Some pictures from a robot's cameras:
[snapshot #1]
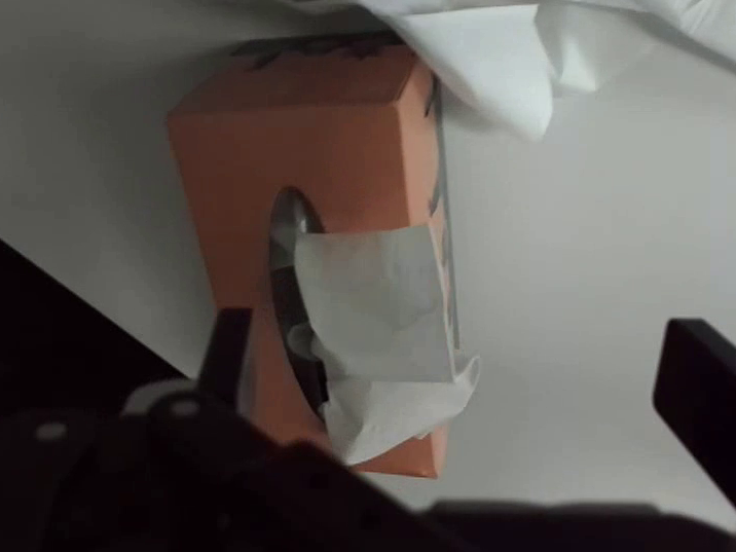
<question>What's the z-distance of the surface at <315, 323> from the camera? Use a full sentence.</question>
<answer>In camera coordinates, the surface at <315, 323> has a depth of 34.8 centimetres.</answer>
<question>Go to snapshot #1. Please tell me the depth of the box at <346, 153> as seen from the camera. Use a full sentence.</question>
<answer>The camera sees the box at <346, 153> at a depth of 34.9 centimetres.</answer>
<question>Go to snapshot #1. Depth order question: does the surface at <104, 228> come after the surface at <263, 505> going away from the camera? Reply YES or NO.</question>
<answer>YES.</answer>
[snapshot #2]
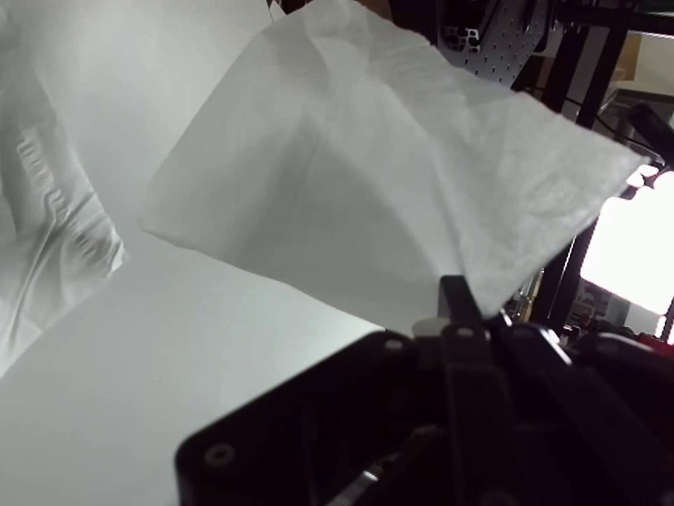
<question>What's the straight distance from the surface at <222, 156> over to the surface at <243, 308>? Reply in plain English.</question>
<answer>Straight-line distance, the surface at <222, 156> to the surface at <243, 308>: 29.2 centimetres.</answer>
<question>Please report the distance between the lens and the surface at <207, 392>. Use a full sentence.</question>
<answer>Relative to the camera, the surface at <207, 392> sits at a depth of 45.8 centimetres.</answer>
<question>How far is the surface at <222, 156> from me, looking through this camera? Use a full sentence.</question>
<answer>The distance between the camera and the surface at <222, 156> comes out to 19.0 centimetres.</answer>
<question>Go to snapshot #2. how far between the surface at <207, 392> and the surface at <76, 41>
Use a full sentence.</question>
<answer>The 3D distance between the surface at <207, 392> and the surface at <76, 41> comes to 29.3 centimetres.</answer>
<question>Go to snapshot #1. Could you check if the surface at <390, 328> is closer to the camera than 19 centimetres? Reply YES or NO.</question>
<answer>NO.</answer>
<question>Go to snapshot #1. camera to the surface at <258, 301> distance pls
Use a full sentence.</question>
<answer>The surface at <258, 301> is at a depth of 41.1 centimetres.</answer>
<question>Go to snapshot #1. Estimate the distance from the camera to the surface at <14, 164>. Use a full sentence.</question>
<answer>Along the camera's viewing axis, the surface at <14, 164> is 55.2 centimetres out.</answer>
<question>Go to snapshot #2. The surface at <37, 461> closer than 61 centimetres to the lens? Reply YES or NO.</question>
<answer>YES.</answer>
